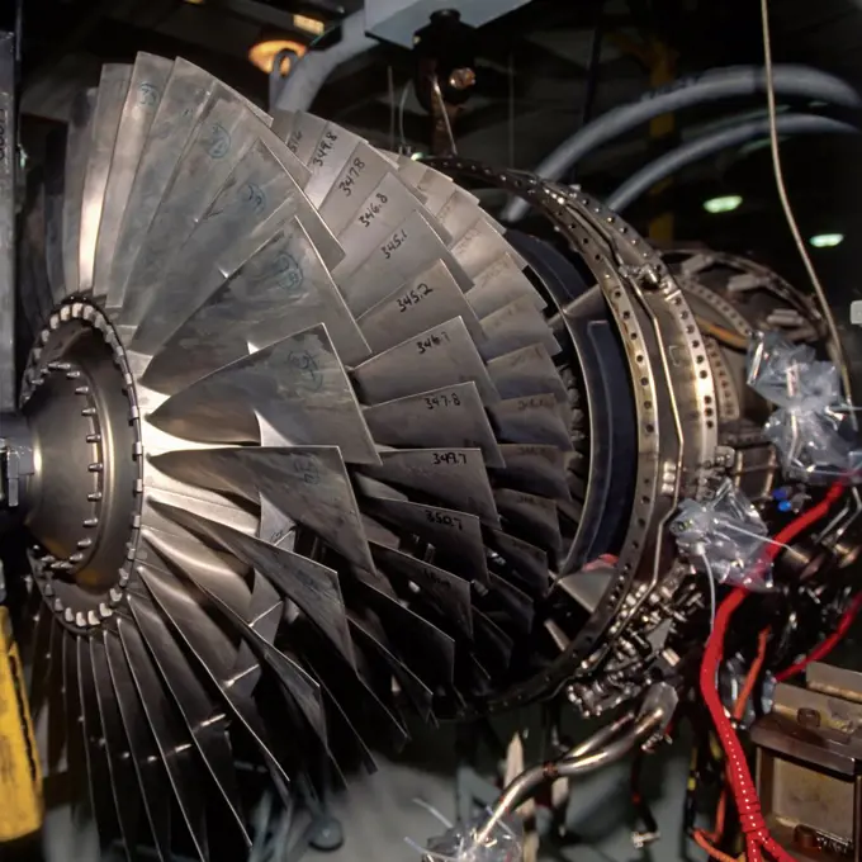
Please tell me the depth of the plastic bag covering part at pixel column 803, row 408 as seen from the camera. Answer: 5.4 ft
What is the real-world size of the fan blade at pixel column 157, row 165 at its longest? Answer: 0.9 ft
